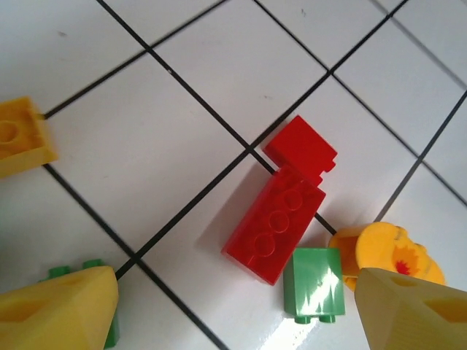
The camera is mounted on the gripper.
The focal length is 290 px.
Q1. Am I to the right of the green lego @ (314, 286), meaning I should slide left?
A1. no

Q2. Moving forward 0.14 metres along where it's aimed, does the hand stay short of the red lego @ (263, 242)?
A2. no

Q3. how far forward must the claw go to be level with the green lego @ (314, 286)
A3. 53 millimetres

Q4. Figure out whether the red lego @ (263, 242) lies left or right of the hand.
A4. right

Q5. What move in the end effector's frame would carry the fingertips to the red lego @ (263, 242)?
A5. right by 16 millimetres, down by 32 millimetres, forward by 59 millimetres

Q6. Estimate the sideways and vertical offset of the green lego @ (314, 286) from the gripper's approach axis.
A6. right by 46 millimetres, down by 59 millimetres

